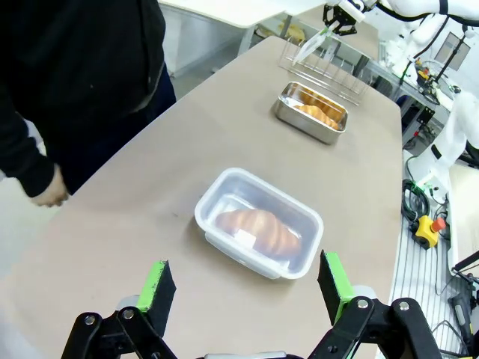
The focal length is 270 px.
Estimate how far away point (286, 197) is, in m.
0.45
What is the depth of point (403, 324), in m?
0.08
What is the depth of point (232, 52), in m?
2.72
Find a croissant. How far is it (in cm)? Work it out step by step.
Location: (275, 242)
Endpoints: (230, 212), (298, 252)
Apparent size = √((298 − 230)² + (252 − 212)²) = 79 px
Real size ≈ 13.4 cm
Distance = focal length × real size ÷ apparent size = 270 × 13.4 ÷ 79 = 45.8 cm
